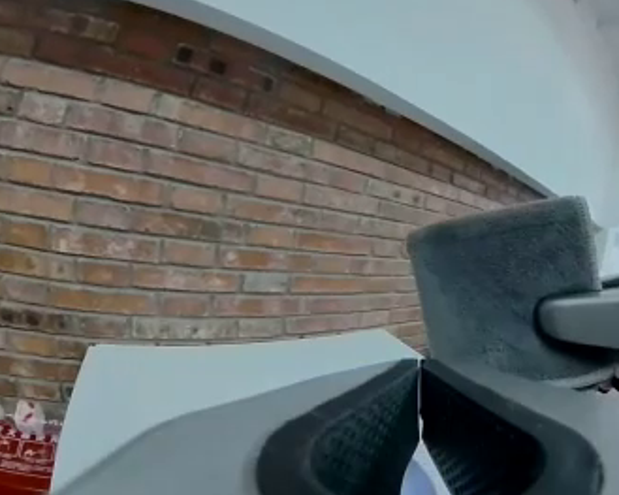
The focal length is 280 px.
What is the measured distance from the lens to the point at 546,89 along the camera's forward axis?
0.877m

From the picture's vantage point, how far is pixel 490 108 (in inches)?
29.50

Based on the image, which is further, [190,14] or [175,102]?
[175,102]

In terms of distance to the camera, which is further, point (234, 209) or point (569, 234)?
point (234, 209)

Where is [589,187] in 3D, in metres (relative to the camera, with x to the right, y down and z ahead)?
(1.961, -0.417, 1.339)

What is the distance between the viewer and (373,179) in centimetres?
81.1

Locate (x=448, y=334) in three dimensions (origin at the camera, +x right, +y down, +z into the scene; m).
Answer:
(0.086, 0.059, 0.166)

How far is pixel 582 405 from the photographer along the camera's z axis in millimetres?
44

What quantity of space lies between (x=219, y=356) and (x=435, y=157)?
881 mm

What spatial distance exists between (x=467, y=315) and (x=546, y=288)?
51 millimetres

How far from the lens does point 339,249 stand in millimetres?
818

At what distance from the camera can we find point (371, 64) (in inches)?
22.51

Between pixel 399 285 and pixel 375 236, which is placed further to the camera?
pixel 399 285

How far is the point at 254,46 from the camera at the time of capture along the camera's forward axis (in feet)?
1.984

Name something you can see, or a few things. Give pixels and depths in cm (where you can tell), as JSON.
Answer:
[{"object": "brick wall", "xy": [98, 211]}, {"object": "cloth", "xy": [499, 281], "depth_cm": 14.0}]

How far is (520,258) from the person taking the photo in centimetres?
13.2

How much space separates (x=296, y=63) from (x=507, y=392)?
715mm

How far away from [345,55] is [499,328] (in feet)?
2.035
